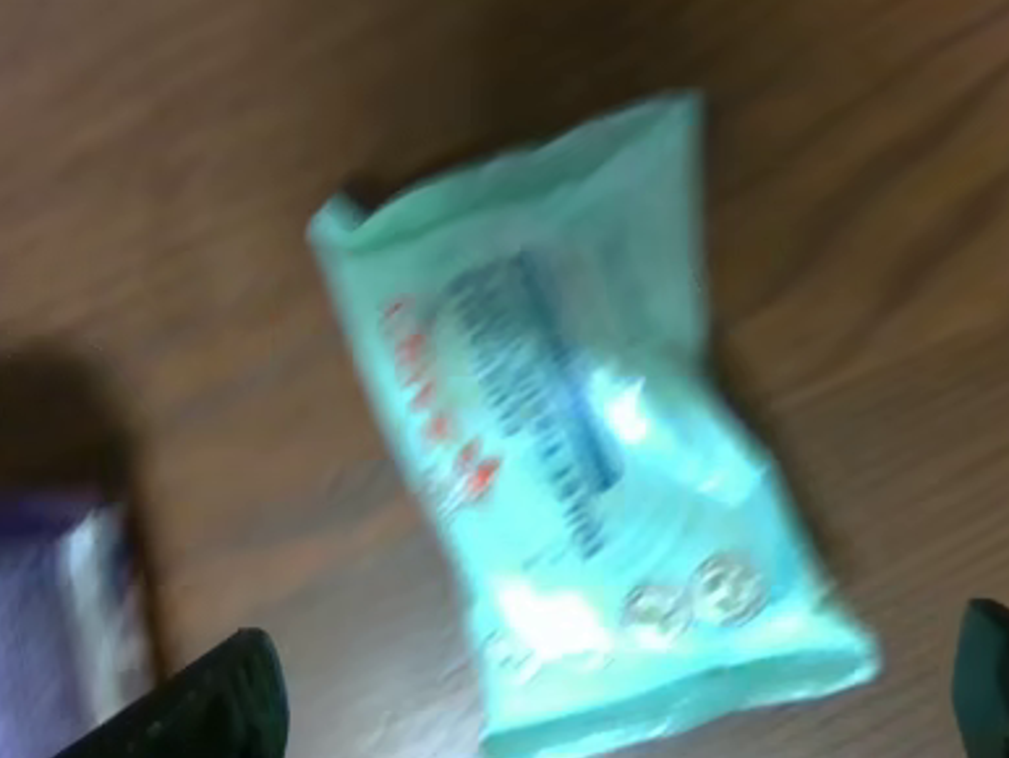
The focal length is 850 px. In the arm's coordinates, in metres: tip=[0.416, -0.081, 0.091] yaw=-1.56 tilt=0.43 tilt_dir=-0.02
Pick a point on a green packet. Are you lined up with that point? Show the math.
Green packet: pixel (660, 618)
Spot straight below the gripper: (590, 550)
Offset right in the image ≈ 0.015 m
Offset up in the image ≈ -0.015 m
Image right, in the arm's axes = (cos(yaw), sin(yaw)) = (cos(-1.56), sin(-1.56)) = (0.011, -1.000)
Image up, in the arm's axes = (-sin(yaw), cos(yaw)) = (1.000, 0.011)
Move = offset right × image right + offset up × image up = 0.015 × (0.011, -1.000) + (-0.015) × (1.000, 0.011) = (-0.015, -0.015) m
New position = tip + move = (0.416, -0.081) + (-0.015, -0.015) = (0.401, -0.096) m
Distance to move = √((-0.015)² + (-0.015)²) = 0.021 m
Lined up (within 0.02 m)? 0.021 ≥ 0.02, so no
